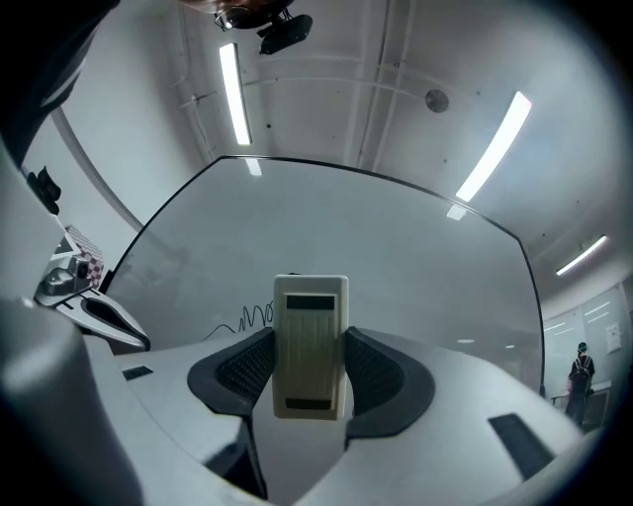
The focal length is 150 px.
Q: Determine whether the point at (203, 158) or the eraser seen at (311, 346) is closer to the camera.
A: The eraser seen at (311, 346).
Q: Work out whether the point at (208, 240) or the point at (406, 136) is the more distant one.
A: The point at (406, 136).
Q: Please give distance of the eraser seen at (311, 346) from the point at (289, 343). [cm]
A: About 1.5 cm.
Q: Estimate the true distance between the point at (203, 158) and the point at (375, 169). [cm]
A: About 290.3 cm.
